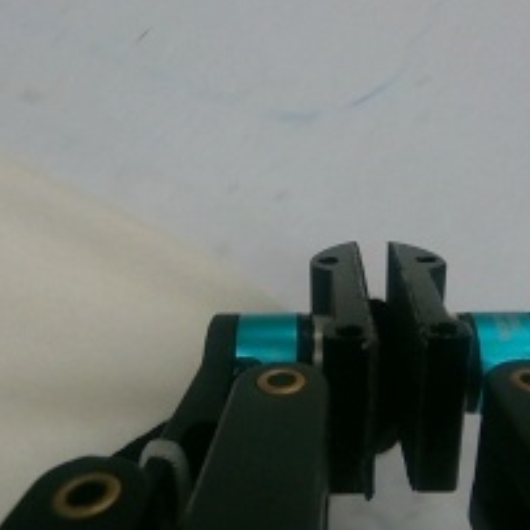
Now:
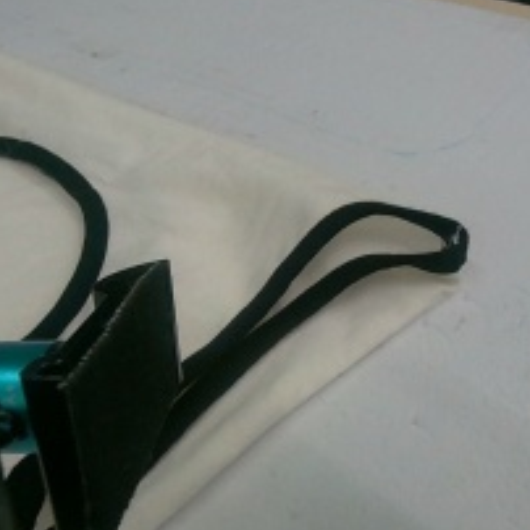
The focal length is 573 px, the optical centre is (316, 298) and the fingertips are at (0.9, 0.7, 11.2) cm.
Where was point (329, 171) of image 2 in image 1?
[168, 171]
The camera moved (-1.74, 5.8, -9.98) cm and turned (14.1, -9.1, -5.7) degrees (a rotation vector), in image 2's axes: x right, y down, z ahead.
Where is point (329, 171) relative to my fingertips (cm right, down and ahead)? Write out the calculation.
Same point in image 1: (168, 171)
Lens distortion: small
Without the rotation = (168, 171) rotated by (-14.1, 9.1, 5.7) degrees = (270, 307)
Parallax in y = 307 - 171 = 136 px
Pixels from centre = 307 - 298 = 9 px
Depth = (focal length · move down - pixels from centre · move ahead) / parallax = (573 · 5.8 - 9 · (-9.98)) / 136 = (3323.4 - (-89.82)) / 136 = 3413.22 / 136 = 25.1 cm
Right of the camera = (x - centre x) · depth / focal length = (329 - 316) · 25.1 / 573 = 0.6 cm
Down from the camera = (y - centre y) · depth / focal length = (171 - 298) · 25.1 / 573 = -5.6 cm
Offset = (right, down, depth) - fingertips = (0.6, -5.6, 25.1) - (0.9, 0.7, 11.2) = (-0.3, -6.3, 13.9) cm
Between the fingers? no
